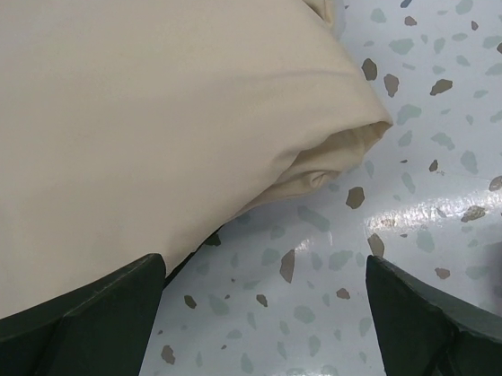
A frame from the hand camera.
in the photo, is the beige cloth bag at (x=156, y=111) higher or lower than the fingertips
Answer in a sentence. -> The beige cloth bag at (x=156, y=111) is higher in the photo.
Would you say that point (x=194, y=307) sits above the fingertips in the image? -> No.
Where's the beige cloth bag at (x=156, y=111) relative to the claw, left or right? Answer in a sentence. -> To center on the beige cloth bag at (x=156, y=111), the arm must translate left.
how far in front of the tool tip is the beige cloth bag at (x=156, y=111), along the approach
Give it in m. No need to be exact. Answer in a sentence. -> The approach-axis offset between the TCP and the beige cloth bag at (x=156, y=111) is 0.07 meters.
